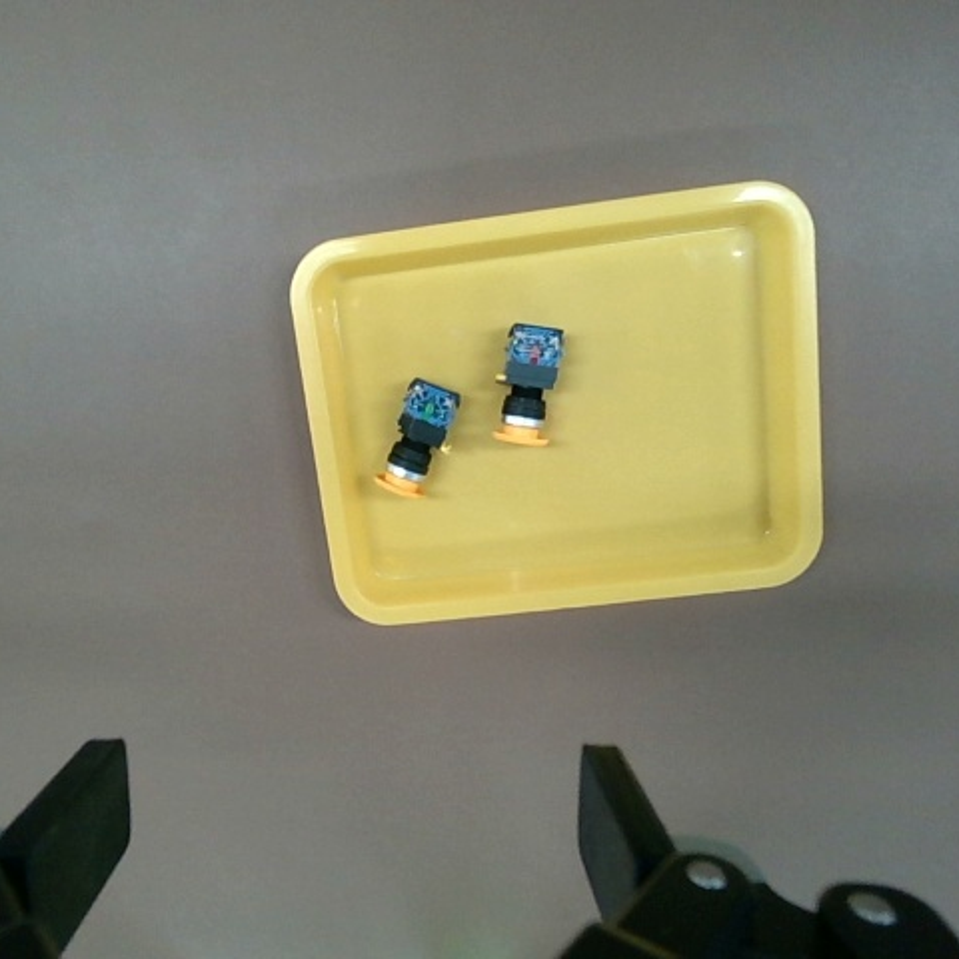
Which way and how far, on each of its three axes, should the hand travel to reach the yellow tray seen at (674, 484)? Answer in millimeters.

197 millimeters to the right, 14 millimeters up, 383 millimeters forward

